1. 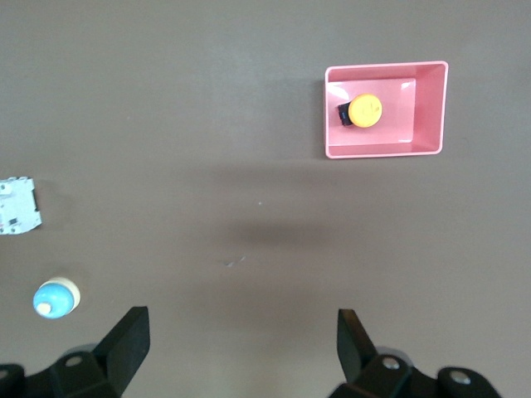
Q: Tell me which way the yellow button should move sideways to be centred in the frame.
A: left
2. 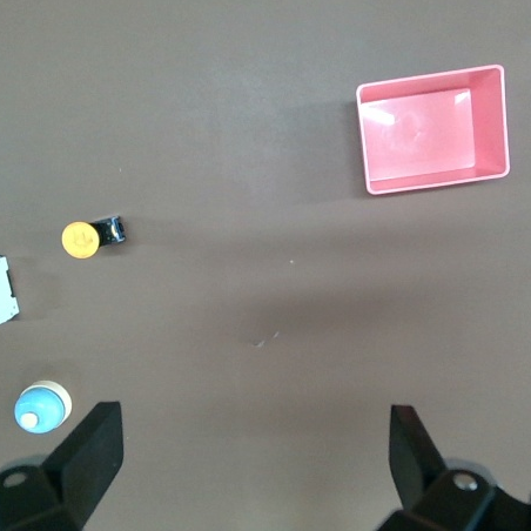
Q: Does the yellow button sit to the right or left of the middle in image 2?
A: left
